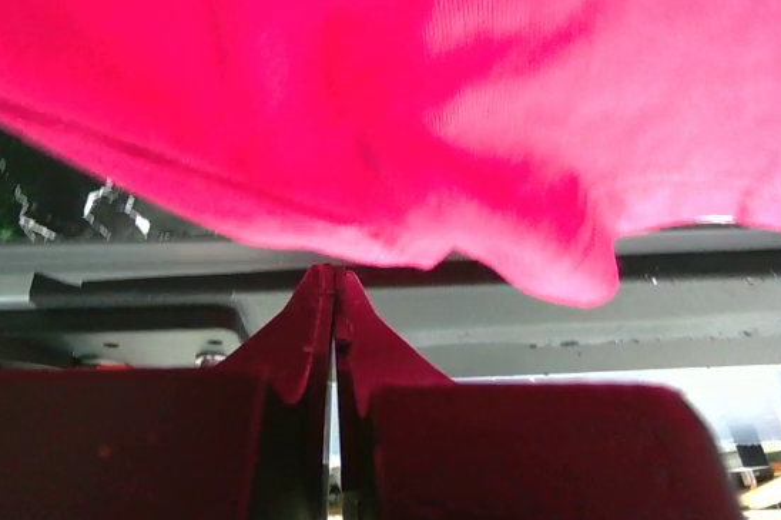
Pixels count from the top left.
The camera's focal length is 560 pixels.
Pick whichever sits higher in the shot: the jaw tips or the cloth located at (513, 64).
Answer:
the cloth located at (513, 64)
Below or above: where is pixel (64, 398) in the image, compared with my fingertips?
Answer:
below
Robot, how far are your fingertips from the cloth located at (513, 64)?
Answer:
approximately 3.0 in
